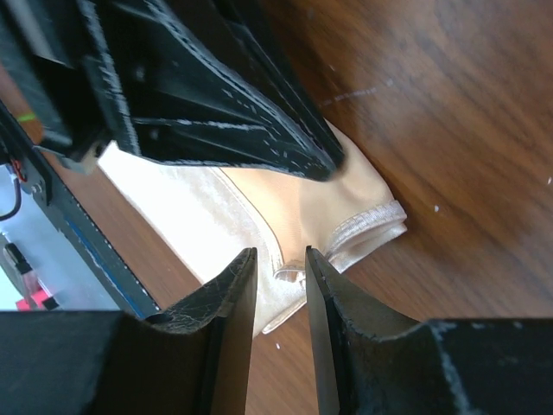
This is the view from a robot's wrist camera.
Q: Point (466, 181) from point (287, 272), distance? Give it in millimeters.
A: About 115 mm
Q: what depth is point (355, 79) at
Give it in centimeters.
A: About 13.3 cm
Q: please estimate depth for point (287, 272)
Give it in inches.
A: About 8.1 in
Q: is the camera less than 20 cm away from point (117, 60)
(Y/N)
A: Y
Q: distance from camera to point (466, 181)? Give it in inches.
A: About 4.9 in
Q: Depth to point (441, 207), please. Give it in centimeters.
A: About 13.4 cm
